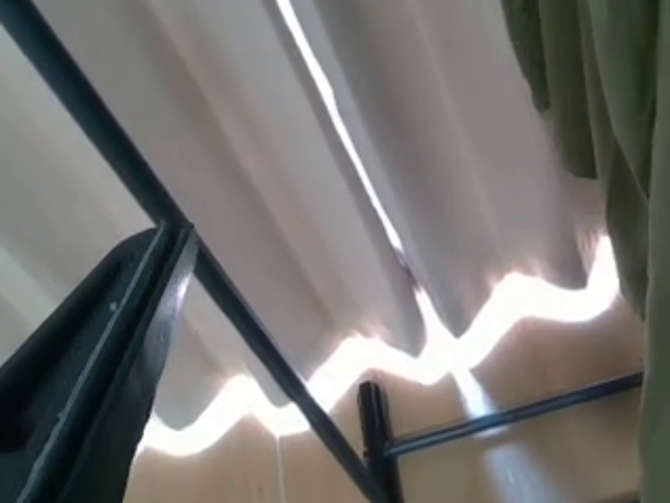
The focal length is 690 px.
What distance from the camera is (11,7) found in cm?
38.5

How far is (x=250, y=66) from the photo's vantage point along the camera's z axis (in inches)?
27.80

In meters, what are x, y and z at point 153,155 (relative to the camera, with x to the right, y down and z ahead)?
(-0.191, -0.101, 0.750)

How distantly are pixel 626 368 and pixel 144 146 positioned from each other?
66.6 cm

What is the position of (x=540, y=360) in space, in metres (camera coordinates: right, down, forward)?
(0.287, 0.153, 0.947)

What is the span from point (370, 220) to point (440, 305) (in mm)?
187

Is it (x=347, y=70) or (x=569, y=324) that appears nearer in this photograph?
(x=347, y=70)

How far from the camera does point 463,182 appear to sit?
861mm

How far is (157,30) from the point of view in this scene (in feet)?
2.186

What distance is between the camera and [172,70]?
69.3 centimetres

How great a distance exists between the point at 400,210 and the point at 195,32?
0.310 metres

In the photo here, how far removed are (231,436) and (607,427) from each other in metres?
0.553

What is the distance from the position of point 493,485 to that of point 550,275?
305 millimetres

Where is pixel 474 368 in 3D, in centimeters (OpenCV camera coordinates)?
(20.0, 16.9, 97.8)

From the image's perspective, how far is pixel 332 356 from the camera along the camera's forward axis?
1.010 m

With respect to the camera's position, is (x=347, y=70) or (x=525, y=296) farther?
(x=525, y=296)

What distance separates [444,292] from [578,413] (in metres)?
0.239

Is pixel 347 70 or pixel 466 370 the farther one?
pixel 466 370

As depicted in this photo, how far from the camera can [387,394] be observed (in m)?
1.008

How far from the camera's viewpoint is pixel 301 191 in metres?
0.813

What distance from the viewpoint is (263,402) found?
1.058 meters
